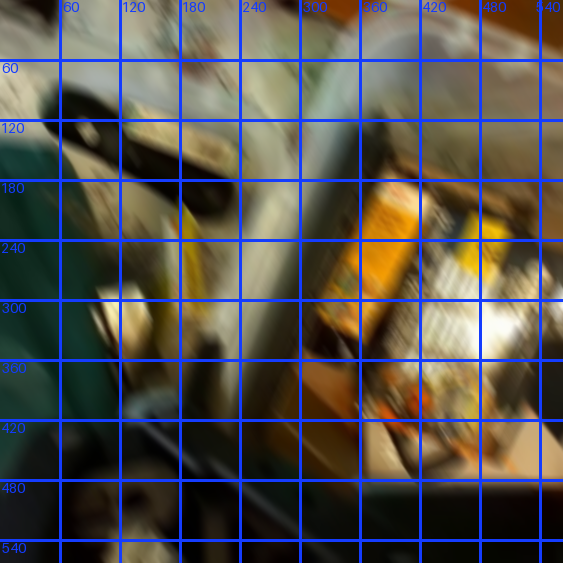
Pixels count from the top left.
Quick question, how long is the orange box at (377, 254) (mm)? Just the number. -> 133
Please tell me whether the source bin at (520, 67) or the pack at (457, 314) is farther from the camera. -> pack
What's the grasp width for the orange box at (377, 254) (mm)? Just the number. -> 46
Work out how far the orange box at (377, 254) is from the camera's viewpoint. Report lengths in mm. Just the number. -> 466
